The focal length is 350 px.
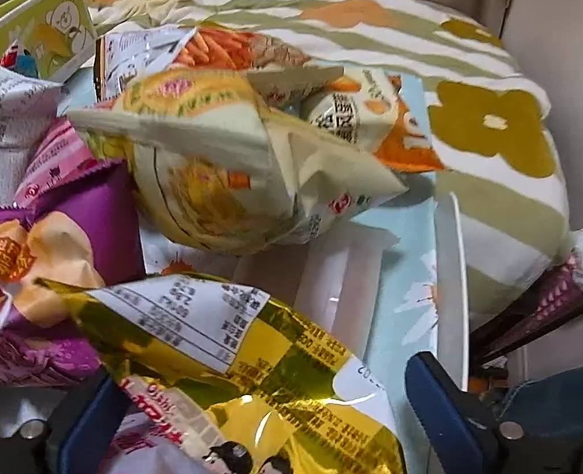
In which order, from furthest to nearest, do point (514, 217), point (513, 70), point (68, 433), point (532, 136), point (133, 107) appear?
point (513, 70) → point (532, 136) → point (514, 217) → point (133, 107) → point (68, 433)

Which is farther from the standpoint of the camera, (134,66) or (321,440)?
(134,66)

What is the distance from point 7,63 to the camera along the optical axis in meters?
0.17

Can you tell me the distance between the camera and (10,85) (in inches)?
5.66

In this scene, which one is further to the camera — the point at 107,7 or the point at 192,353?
the point at 107,7

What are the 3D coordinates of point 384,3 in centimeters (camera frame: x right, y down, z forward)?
(28.7, -70.2, 85.9)

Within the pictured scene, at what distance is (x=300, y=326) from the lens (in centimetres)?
9.2

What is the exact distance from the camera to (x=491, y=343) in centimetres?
77.1

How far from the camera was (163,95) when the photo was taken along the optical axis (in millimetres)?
102

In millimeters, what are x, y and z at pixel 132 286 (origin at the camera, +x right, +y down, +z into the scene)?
(-38, 11, 77)

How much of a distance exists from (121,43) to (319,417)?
300 mm

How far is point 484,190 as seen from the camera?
18.79 inches

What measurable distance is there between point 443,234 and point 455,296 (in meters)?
0.04

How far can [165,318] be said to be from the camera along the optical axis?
0.255 ft

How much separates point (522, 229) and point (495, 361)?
576mm

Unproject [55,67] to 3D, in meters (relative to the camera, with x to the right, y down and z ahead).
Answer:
(-0.261, -0.198, 0.297)

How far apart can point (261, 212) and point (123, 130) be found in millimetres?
57

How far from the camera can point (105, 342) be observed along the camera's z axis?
7.5cm

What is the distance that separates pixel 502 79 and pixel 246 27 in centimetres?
63.8

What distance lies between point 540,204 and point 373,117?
44.2cm

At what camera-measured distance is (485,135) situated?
1.746 feet

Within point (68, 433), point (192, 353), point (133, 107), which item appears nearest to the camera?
point (68, 433)

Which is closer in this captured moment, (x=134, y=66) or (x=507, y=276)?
(x=134, y=66)
